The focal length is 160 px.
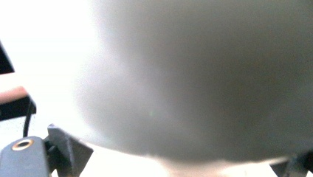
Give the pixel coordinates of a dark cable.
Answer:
(26, 118)

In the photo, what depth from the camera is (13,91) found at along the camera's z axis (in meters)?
0.340

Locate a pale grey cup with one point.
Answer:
(207, 80)
